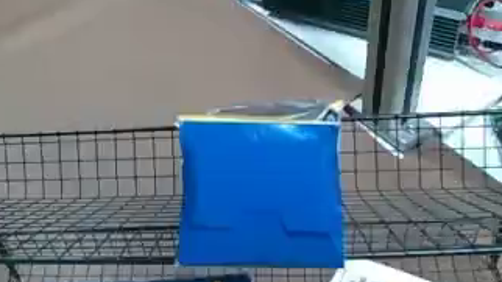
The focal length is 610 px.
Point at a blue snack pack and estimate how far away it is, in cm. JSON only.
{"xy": [261, 169], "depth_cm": 20.8}
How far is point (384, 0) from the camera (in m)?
0.501
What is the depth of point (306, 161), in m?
0.206
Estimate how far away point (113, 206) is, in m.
0.554
